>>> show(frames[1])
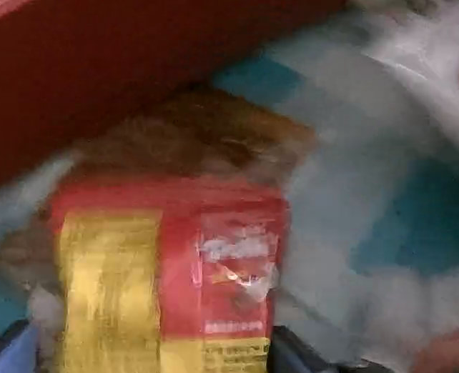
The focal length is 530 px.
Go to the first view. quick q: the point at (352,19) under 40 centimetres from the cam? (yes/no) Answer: Yes.
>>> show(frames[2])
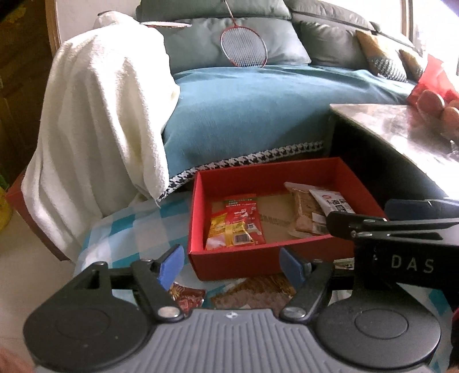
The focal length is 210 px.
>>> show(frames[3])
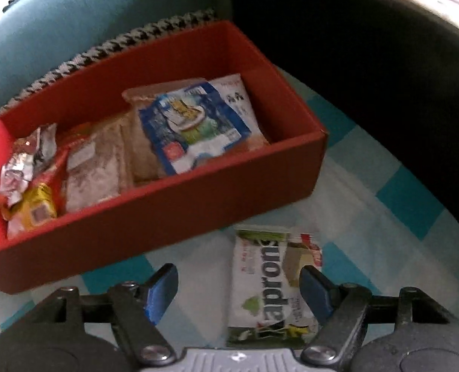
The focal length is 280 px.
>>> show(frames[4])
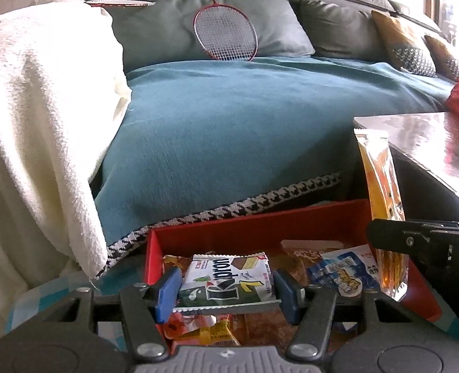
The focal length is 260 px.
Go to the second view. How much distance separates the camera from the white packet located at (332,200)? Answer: 34.9 centimetres.
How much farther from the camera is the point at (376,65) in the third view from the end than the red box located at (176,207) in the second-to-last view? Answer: 68.9 centimetres.
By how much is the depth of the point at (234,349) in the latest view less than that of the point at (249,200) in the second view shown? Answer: 33.9 centimetres.
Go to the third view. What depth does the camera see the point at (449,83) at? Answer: 12.7 centimetres.
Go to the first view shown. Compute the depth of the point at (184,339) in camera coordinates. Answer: 13.1 centimetres.
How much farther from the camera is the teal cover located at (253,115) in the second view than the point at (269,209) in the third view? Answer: 17.6 centimetres.
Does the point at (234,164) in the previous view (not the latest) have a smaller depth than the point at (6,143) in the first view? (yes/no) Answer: Yes.
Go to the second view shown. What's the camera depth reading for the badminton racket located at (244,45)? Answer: 72.6 centimetres.
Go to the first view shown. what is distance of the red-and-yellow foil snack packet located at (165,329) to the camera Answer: 13.1 centimetres.
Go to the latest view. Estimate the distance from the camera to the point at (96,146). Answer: 27.8 centimetres.
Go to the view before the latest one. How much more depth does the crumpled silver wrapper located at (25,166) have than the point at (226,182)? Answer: 5.5 centimetres.
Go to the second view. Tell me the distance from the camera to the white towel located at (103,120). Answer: 26.8 centimetres.
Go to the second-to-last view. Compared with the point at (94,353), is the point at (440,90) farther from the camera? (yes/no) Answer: Yes.
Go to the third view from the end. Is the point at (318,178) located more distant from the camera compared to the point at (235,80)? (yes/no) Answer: No.
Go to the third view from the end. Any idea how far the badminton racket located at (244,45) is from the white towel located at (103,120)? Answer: 73.6 centimetres.
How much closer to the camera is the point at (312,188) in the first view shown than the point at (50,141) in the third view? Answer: 3.9 centimetres.
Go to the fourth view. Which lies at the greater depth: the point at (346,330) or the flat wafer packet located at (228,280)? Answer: The point at (346,330).
